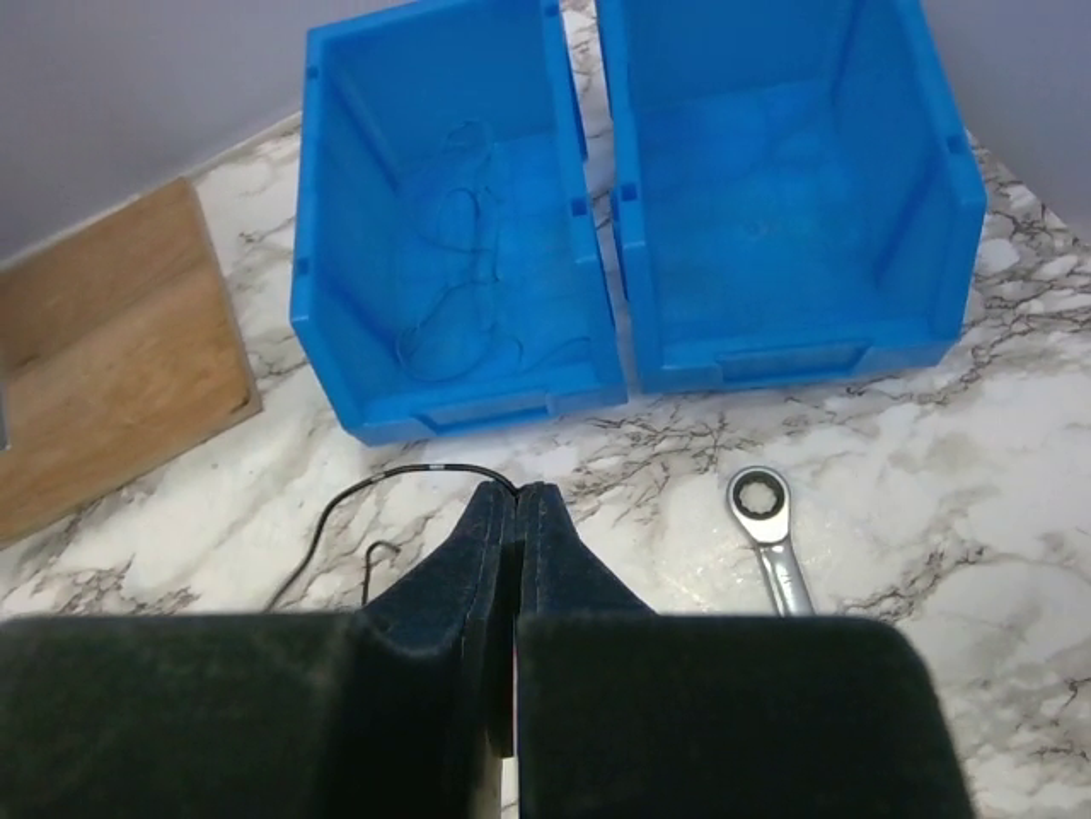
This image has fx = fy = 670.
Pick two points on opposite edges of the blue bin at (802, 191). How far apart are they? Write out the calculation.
Actual span ≈ 15.6 cm
Opposite edges: (612, 198), (977, 171)
Span in the image = √((977 - 612)² + (198 - 171)²) = 366 px
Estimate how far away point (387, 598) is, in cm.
8.5
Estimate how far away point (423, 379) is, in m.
0.42
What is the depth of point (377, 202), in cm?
43.2
